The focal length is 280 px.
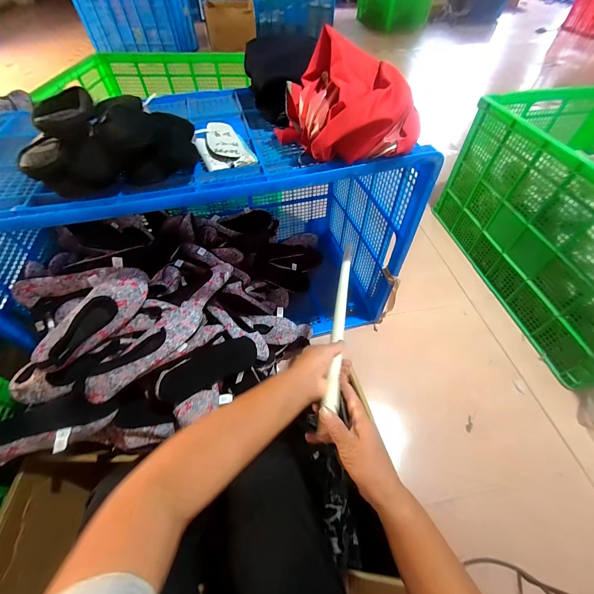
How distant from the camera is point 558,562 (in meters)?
0.76

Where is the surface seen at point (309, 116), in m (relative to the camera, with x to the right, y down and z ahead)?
(0.024, -0.342, 0.526)

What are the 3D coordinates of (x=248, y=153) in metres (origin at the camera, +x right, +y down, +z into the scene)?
(-0.108, -0.319, 0.615)

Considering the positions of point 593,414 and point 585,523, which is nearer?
point 585,523

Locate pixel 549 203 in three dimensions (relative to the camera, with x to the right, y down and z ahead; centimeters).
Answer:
(86.1, -32.0, 94.6)

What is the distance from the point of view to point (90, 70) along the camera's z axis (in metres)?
1.42

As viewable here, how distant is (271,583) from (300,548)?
1.94 inches

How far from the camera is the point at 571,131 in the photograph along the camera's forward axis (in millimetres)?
1375

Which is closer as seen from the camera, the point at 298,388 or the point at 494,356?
the point at 298,388

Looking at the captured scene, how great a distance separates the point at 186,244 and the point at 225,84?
116.4 cm

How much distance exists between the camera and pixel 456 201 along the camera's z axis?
1.33m

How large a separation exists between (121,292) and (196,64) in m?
1.54

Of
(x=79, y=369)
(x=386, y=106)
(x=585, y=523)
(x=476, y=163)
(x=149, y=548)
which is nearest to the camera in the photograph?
(x=149, y=548)

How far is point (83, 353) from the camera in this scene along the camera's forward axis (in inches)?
22.91

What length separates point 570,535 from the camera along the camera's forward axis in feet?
2.54

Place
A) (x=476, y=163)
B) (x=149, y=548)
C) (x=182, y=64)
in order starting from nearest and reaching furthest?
(x=149, y=548), (x=476, y=163), (x=182, y=64)

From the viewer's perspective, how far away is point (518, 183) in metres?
1.03

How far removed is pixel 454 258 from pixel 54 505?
1.58 metres

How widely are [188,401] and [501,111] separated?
143.6cm

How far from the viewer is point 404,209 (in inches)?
28.99

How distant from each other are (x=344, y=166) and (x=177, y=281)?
0.60 metres

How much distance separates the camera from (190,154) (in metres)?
0.59

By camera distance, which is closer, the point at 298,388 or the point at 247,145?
the point at 298,388
